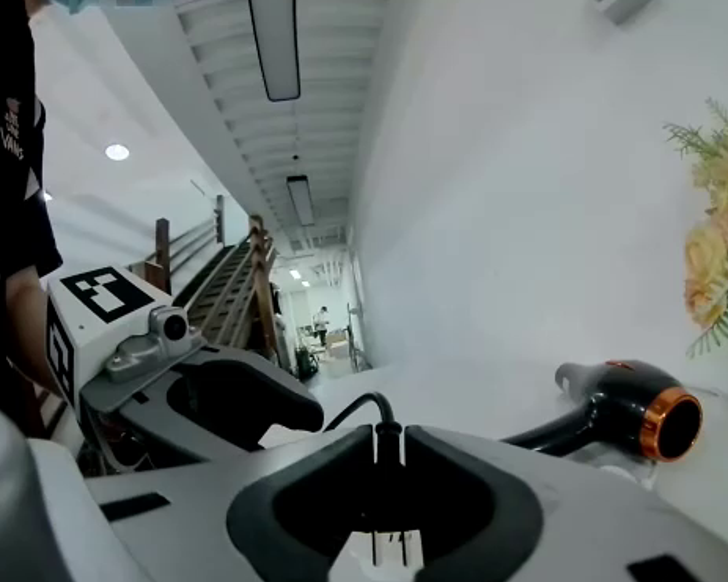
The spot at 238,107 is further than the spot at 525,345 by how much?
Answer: 3.5 feet
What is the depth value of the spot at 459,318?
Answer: 2.7 feet
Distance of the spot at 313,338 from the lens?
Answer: 14.7 feet
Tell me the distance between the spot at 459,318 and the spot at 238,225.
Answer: 16.8 feet
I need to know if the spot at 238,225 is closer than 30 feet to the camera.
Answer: Yes
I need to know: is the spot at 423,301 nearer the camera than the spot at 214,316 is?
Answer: Yes
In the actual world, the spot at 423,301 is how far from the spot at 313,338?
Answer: 12.0 feet
